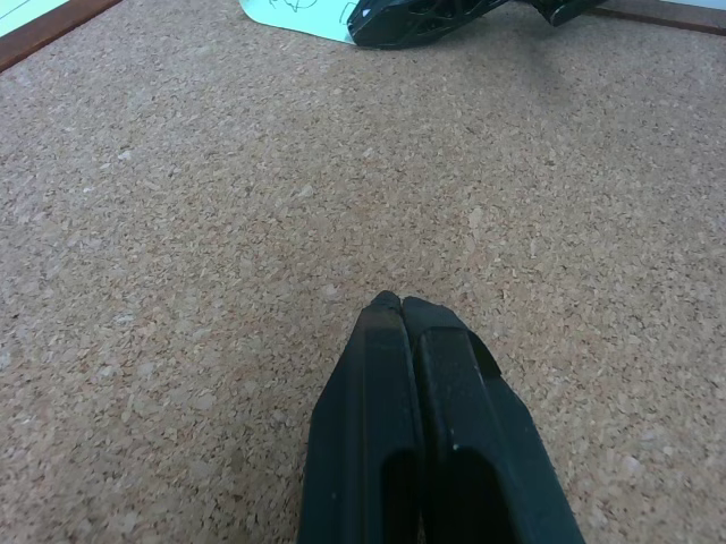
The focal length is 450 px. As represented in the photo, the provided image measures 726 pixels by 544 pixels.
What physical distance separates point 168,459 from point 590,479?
8.4 cm

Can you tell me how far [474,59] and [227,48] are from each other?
0.337 ft

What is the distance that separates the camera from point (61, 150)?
148 millimetres

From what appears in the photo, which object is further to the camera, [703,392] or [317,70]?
[317,70]

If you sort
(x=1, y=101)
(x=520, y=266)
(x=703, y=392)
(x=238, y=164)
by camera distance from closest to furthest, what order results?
(x=703, y=392) → (x=520, y=266) → (x=238, y=164) → (x=1, y=101)

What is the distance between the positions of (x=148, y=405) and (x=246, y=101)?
114 millimetres

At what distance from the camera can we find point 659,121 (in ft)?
0.511

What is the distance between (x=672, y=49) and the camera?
18.4 cm

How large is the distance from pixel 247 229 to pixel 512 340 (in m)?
0.076

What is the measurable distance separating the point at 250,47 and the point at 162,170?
0.079 m

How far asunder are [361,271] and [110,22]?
0.598ft

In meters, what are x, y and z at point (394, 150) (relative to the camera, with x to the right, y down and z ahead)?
(0.010, -0.041, 0.147)

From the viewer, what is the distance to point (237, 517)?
0.084 metres

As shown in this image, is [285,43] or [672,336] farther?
[285,43]

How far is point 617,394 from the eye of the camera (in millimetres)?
98

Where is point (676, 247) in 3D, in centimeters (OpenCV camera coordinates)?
(8.6, -0.7, 12.2)

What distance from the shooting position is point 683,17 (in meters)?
0.194

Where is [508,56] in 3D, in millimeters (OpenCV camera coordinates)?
(59, -90, 182)

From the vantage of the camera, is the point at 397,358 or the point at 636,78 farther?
the point at 636,78

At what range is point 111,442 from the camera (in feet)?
0.303

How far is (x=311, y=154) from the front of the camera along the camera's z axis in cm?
14.6

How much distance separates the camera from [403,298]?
0.112m

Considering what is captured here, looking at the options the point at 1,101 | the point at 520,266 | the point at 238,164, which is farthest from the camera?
the point at 1,101
